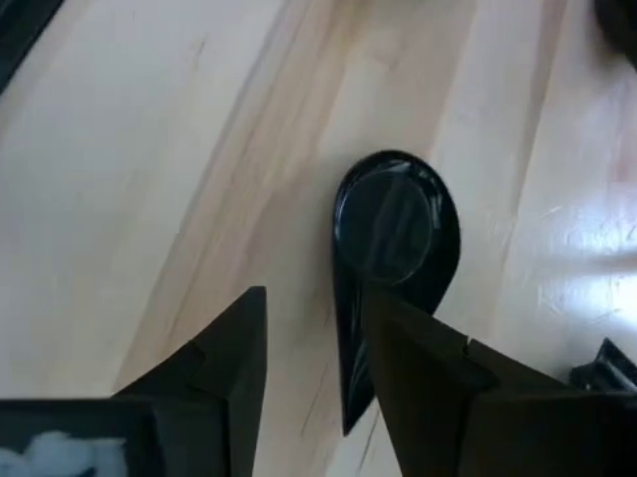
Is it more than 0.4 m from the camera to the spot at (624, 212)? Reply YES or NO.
NO
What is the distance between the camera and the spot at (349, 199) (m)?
0.151
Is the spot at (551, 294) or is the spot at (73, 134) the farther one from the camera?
spot at (551, 294)
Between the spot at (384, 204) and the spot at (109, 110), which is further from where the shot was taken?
spot at (384, 204)
